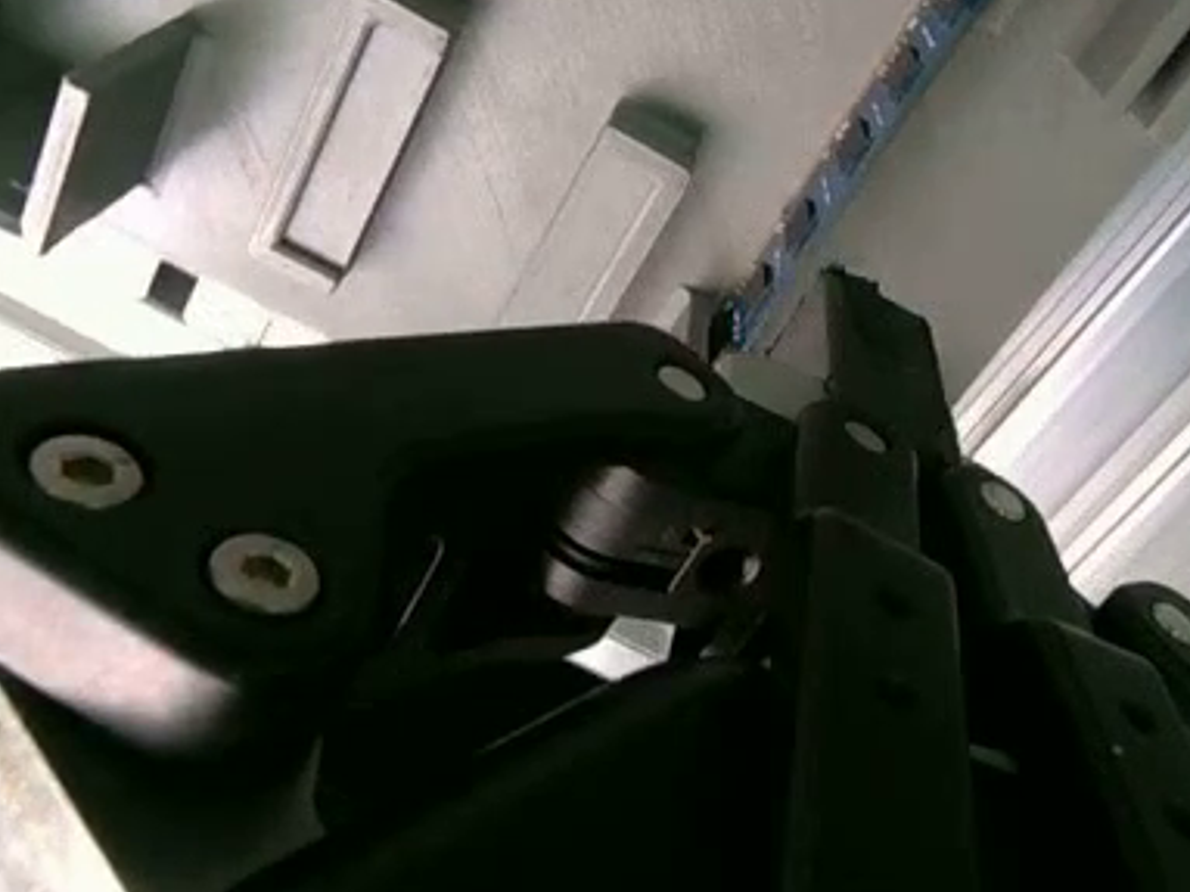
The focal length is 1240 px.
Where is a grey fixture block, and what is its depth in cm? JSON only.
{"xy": [393, 38], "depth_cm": 20.9}
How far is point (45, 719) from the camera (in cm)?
7.2
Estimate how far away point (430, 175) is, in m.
0.23
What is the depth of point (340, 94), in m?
0.21
